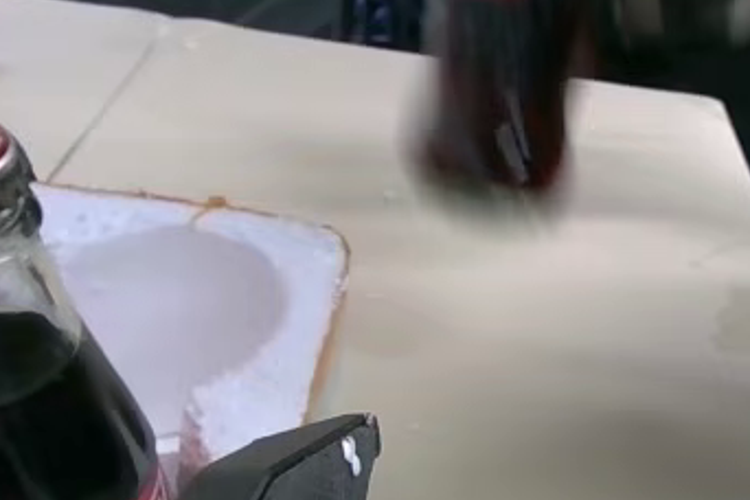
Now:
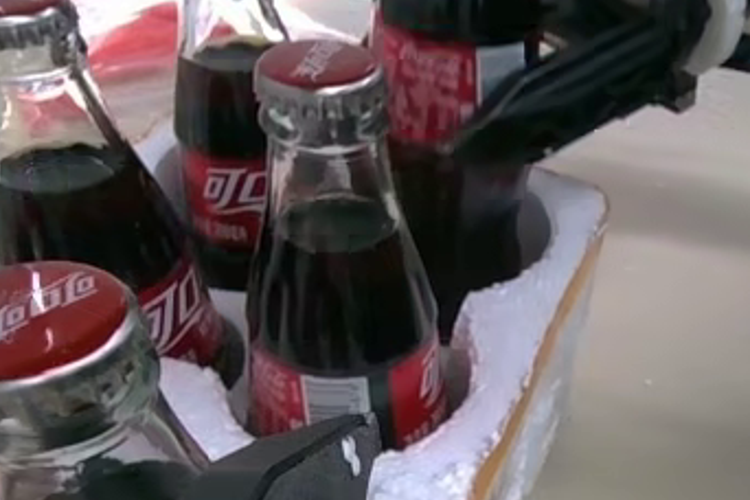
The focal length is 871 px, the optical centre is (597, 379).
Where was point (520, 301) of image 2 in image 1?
[263, 389]
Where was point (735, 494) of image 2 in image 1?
out of view
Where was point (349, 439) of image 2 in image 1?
on the gripper
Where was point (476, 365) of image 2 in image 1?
hidden
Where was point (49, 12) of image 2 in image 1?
out of view
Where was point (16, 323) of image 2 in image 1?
out of view
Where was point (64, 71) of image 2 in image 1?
out of view
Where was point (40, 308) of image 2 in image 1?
out of view
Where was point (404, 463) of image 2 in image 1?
out of view
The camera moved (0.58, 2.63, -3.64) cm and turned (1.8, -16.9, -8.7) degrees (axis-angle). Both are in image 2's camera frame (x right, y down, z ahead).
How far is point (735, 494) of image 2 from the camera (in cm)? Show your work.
In image 1: out of view, so can't triangulate
Depth ≈ 34.4 cm
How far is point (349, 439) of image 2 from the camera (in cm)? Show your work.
In image 1: it moves with the camera, so can't triangulate
Depth ≈ 9.4 cm
